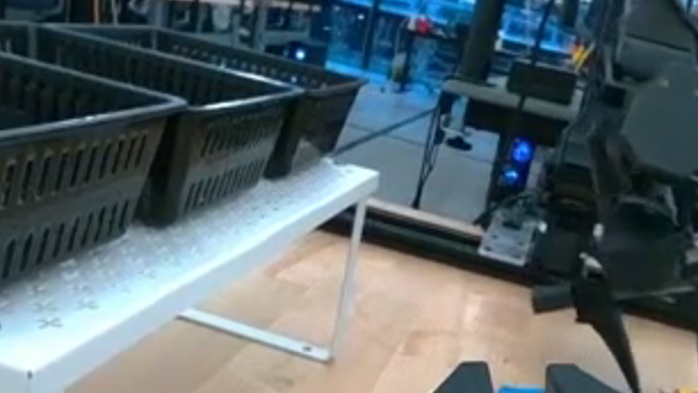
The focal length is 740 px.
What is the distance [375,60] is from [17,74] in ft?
13.185

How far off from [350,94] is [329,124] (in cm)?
2.5

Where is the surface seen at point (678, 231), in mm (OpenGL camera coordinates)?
(224, -23, -478)

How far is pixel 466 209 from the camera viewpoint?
1297 millimetres

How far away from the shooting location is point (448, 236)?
807 millimetres

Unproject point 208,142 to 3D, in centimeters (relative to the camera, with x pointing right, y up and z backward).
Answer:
(-5.4, 2.1, -30.7)

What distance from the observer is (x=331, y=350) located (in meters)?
0.519

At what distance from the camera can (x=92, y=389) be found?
0.438 m

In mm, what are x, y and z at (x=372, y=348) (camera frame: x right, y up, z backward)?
(19, -113, -546)

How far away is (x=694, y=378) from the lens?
1.936ft

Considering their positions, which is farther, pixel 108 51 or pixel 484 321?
pixel 484 321

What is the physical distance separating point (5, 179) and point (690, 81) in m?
0.425

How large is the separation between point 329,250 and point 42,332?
1.744 feet

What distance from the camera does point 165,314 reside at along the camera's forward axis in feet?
0.833

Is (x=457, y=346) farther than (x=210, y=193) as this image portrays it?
Yes

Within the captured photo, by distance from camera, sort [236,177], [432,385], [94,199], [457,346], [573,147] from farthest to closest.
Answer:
[573,147], [457,346], [432,385], [236,177], [94,199]

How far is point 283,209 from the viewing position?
36.7 centimetres

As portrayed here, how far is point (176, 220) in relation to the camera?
31.0cm

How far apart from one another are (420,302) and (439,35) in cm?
359.8

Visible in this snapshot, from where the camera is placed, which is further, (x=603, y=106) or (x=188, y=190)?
(x=603, y=106)

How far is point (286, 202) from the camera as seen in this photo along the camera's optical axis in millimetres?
379

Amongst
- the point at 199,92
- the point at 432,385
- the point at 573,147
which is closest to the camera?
the point at 199,92

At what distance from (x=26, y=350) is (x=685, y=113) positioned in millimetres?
415
